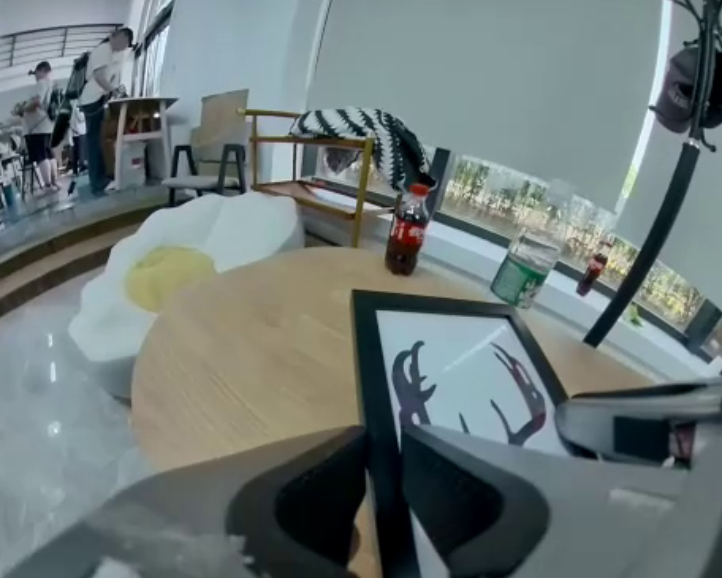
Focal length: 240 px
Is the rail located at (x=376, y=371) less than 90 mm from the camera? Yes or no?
No

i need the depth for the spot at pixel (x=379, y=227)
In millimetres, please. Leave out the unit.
1164

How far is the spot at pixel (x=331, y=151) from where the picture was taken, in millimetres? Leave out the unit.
1104

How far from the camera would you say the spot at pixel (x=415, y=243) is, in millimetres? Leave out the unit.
433

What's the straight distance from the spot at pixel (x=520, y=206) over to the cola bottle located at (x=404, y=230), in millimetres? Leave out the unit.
1036

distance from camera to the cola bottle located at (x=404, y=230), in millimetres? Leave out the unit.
423

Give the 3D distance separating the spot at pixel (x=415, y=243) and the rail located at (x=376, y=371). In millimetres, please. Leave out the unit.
345

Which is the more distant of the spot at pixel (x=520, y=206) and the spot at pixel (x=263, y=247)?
spot at pixel (x=520, y=206)

